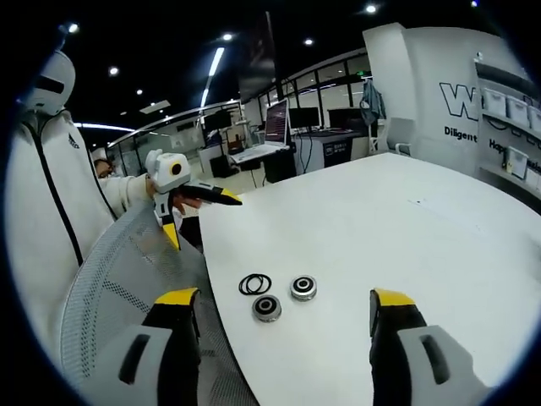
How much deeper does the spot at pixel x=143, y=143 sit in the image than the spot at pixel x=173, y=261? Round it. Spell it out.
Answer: One hundred fifty-three inches
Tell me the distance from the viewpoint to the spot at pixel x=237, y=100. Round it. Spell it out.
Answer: Two hundred three inches
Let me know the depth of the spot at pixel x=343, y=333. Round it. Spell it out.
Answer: Seven inches
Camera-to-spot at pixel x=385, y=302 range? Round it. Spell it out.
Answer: Four inches
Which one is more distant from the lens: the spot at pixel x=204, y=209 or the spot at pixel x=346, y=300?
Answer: The spot at pixel x=204, y=209
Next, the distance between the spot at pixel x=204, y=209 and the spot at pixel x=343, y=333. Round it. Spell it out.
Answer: Twenty-three inches
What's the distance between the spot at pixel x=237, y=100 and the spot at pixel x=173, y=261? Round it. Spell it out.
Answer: Two hundred forty-six inches
